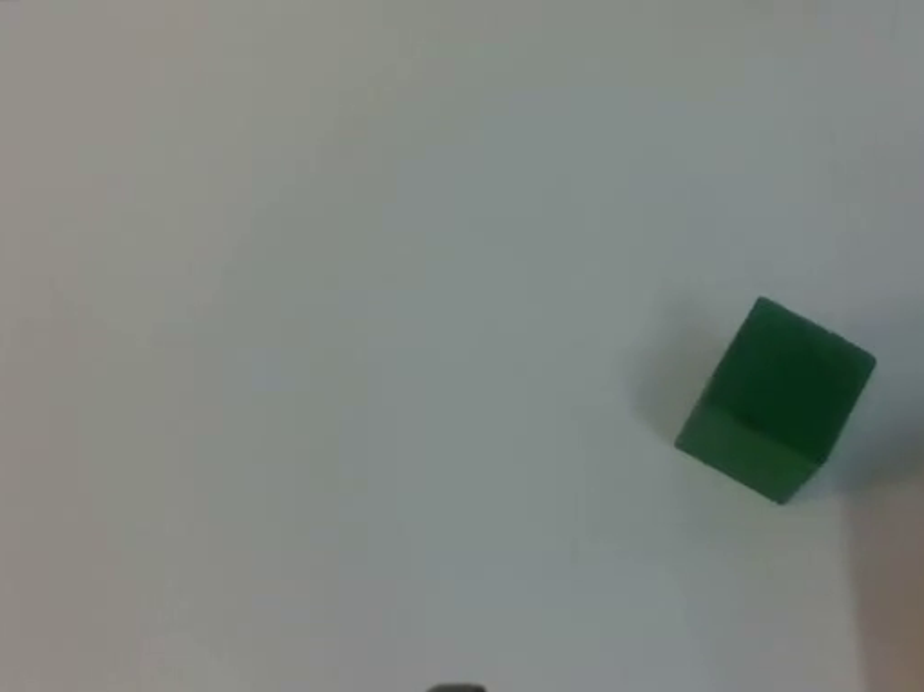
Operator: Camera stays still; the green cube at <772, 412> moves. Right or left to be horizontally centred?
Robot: left
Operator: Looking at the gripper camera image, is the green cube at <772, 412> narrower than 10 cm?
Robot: yes
